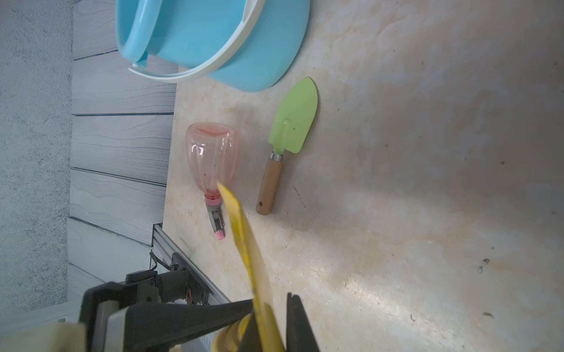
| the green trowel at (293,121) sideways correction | right 2 cm |
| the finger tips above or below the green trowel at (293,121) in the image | below |
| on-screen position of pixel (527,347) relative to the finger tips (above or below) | below |
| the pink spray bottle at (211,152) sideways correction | left 10 cm |
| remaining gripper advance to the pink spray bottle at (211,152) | 23 cm |
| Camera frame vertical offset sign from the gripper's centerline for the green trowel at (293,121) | up |
